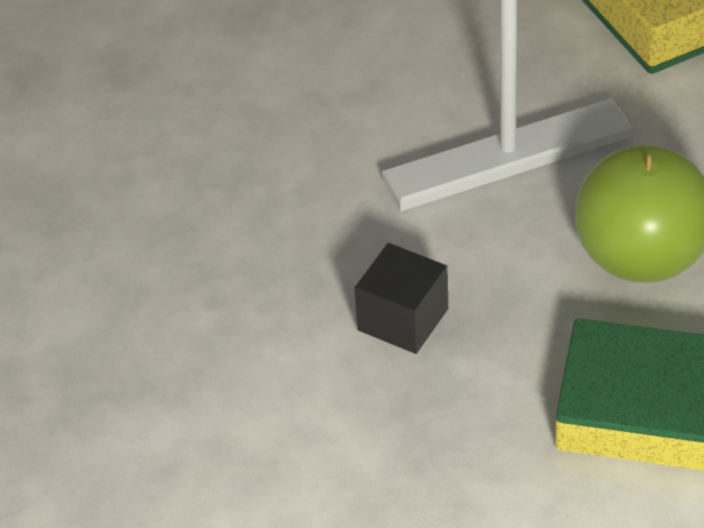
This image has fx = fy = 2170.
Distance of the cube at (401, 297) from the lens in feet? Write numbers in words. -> four feet
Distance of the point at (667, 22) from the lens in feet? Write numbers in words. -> five feet
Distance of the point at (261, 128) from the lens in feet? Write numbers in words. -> five feet
